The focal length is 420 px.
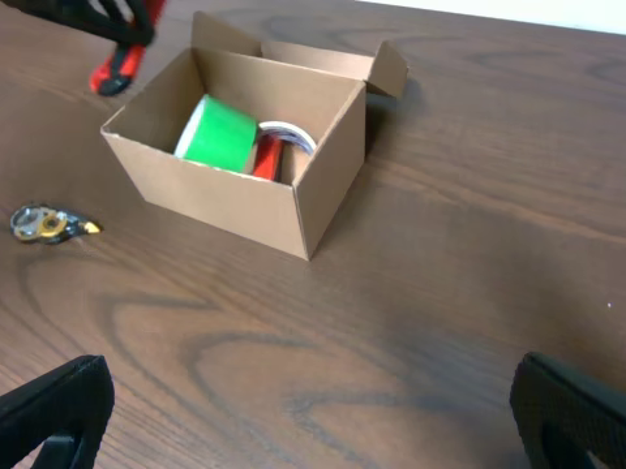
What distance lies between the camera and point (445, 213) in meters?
0.40

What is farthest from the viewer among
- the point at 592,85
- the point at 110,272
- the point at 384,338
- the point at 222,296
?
the point at 592,85

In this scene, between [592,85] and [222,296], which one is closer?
[222,296]

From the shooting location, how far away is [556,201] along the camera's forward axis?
392 millimetres

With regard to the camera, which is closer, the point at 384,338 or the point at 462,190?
the point at 384,338

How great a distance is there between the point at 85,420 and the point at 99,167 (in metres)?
0.45

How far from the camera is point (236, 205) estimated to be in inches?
13.96

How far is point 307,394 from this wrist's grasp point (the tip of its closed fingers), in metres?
0.23

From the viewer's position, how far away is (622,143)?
0.43 metres

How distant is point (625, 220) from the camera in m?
0.37

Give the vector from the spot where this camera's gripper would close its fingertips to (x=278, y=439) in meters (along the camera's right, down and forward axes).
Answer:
(-0.023, 0.110, 0.201)

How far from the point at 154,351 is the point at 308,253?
151 millimetres

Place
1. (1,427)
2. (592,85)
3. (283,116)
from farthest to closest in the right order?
(592,85)
(283,116)
(1,427)

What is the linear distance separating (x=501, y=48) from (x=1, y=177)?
2.067ft

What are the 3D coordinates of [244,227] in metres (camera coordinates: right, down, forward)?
(-0.062, -0.007, 0.384)

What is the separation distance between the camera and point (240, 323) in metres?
0.35

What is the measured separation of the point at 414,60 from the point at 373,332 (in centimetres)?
37.5

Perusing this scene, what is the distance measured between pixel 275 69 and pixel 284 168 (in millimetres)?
97

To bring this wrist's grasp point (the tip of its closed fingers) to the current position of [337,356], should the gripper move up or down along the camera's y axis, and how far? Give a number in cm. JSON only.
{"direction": "down", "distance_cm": 6.0}

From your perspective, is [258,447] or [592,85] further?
[592,85]

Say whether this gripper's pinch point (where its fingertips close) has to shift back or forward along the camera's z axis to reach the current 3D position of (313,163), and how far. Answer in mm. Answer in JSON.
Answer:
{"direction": "forward", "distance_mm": 226}

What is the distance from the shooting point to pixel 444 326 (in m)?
0.33

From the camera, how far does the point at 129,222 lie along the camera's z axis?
16.81 inches

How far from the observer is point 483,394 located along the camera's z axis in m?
0.30

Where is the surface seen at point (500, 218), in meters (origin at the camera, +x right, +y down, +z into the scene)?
(0.171, -0.015, 0.388)

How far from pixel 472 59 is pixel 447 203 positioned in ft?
0.80

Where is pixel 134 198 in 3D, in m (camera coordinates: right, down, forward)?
(-0.188, -0.038, 0.445)
